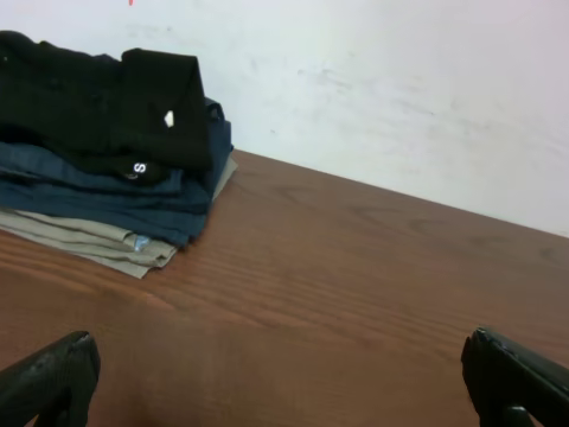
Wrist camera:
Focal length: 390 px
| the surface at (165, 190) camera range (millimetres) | 353 |
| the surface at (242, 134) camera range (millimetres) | 593 |
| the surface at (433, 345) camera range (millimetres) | 364 |
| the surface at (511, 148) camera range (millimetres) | 607 |
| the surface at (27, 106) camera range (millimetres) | 324 |
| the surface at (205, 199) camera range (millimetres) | 383 |
